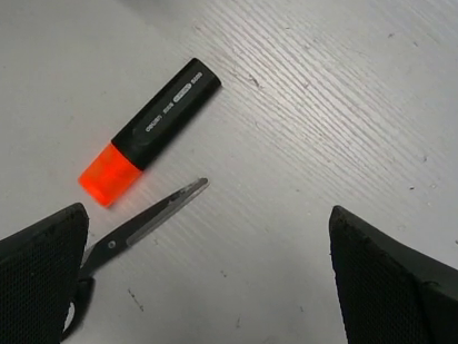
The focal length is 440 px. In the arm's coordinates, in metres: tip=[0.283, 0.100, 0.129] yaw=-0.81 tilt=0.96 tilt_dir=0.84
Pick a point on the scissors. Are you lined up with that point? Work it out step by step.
Scissors: at (117, 243)
Spot straight below the gripper: (237, 207)
Gap right in the image ≈ -0.074 m
Gap up in the image ≈ -0.023 m
Image right, in the arm's axes = (cos(yaw), sin(yaw)) = (cos(-0.81), sin(-0.81)) = (0.689, -0.724)
Image up, in the arm's axes = (-sin(yaw), cos(yaw)) = (0.724, 0.689)
Move = gap right * image right + gap up * image up = -0.074 * (0.689, -0.724) + (-0.023) * (0.724, 0.689) = (-0.068, 0.038) m
New position = tip + move = (0.283, 0.100) + (-0.068, 0.038) = (0.215, 0.138) m
Distance to move = sqrt((-0.068)^2 + 0.038^2) = 0.078 m
Lined up (within 0.02 m)? 0.078 >= 0.02, so no
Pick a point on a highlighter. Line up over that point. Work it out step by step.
Highlighter: at (141, 140)
Spot straight below the gripper: (237, 207)
Gap right in the image ≈ -0.055 m
Gap up in the image ≈ 0.039 m
Image right, in the arm's axes = (cos(yaw), sin(yaw)) = (cos(-0.81), sin(-0.81)) = (0.689, -0.724)
Image up, in the arm's axes = (-sin(yaw), cos(yaw)) = (0.724, 0.689)
Move = gap right * image right + gap up * image up = -0.055 * (0.689, -0.724) + 0.039 * (0.724, 0.689) = (-0.010, 0.067) m
New position = tip + move = (0.283, 0.100) + (-0.010, 0.067) = (0.273, 0.167) m
Distance to move = sqrt((-0.010)^2 + 0.067^2) = 0.068 m
Lined up before moving (within 0.02 m)? 0.068 >= 0.02, so no
